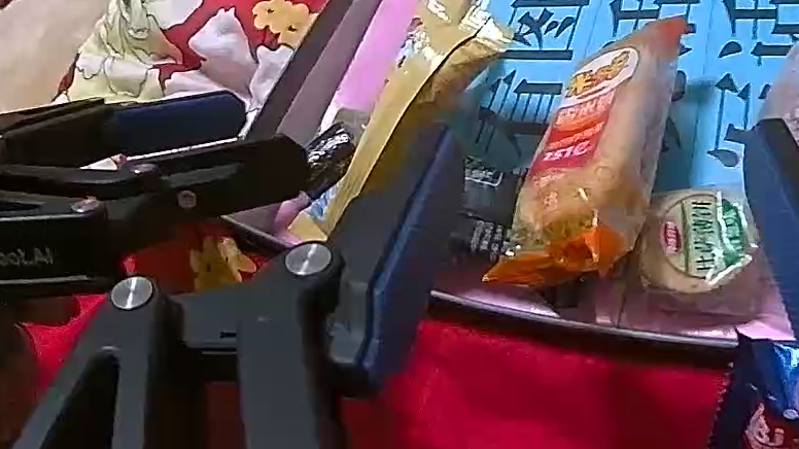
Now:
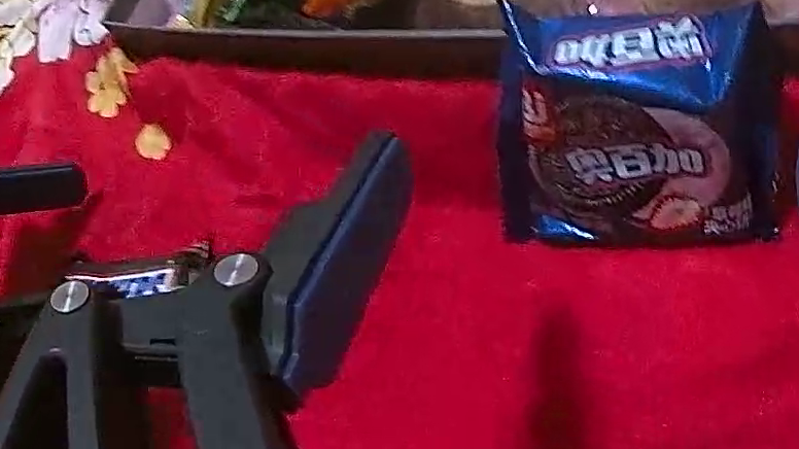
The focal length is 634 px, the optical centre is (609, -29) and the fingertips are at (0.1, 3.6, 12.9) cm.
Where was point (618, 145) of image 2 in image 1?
out of view
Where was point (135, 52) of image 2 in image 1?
[254, 247]
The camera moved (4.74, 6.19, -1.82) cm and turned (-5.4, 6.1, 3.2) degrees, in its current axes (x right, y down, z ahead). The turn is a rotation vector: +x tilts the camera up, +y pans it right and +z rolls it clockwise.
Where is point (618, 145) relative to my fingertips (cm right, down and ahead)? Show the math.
Same point in image 1: out of view, so can't triangulate
Estimated depth ≈ 14.2 cm
Right of the camera = (x − centre x) × depth ÷ focal length = (618 − 609) × 14.2 ÷ 634 = 0.2 cm
Down from the camera = (y − centre y) × depth ÷ focal length = (145 − (-29)) × 14.2 ÷ 634 = 3.9 cm
From the fingertips = (right, down, depth) − fingertips = (0.2, 3.9, 14.2) − (0.1, 3.6, 12.9) = (0.1, 0.3, 1.3) cm
Between the fingers? maybe
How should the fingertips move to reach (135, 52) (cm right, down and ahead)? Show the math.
Same point in image 1: (254, 247)
Lens distortion: too large to triangulate
Estimated depth ≈ 21.1 cm
Right of the camera ≈ -20.0 cm
Down from the camera ≈ 3.4 cm
From the fingertips = (right, down, depth) − fingertips = (-20.0, 3.4, 21.1) − (0.1, 3.6, 12.9) = (-20.1, -0.2, 8.2) cm
Between the fingers? no
